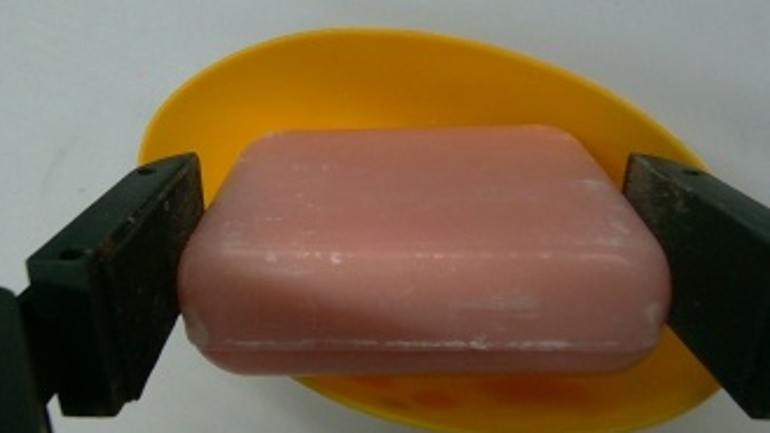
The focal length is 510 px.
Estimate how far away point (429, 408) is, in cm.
8.9
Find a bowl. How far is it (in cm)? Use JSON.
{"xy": [331, 78], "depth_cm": 12.8}
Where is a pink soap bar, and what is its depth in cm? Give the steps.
Location: (434, 249)
Opposite edges: (185, 253), (658, 247)
Size in the image = sqrt((658 - 185)^2 + (253 - 247)^2) = 473 px
Actual size ≈ 6.8 cm
Depth = focal length * actual size / size in the image = 510 * 6.8 / 473 = 7.3 cm
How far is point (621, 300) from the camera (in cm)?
6.8
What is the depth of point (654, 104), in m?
0.152
